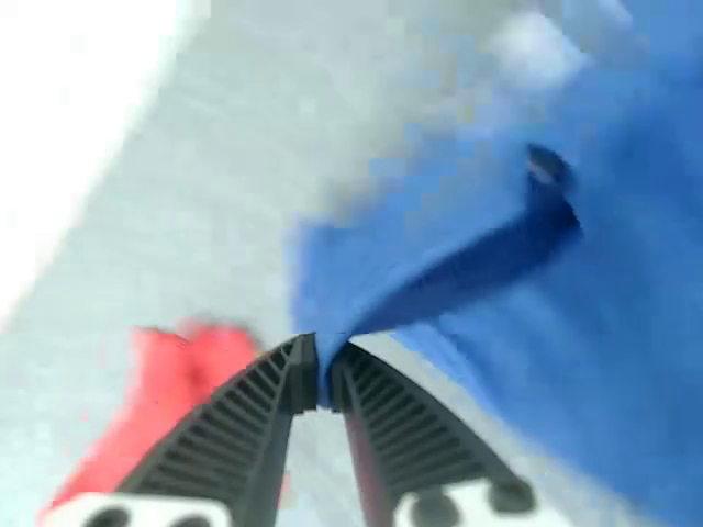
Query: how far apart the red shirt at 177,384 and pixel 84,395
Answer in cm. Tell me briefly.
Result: It comes to 13.8 cm.
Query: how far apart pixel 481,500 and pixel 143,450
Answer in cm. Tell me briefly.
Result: It comes to 30.1 cm.
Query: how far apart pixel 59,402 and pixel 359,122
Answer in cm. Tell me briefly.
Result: It comes to 34.3 cm.
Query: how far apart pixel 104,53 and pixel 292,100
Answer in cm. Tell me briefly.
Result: It comes to 15.4 cm.
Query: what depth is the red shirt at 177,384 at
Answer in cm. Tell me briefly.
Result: About 32.8 cm from the camera.
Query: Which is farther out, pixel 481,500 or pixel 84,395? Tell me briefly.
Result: Pixel 84,395, by depth.
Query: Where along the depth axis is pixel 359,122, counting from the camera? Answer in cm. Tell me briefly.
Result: Its depth is about 32.6 cm.
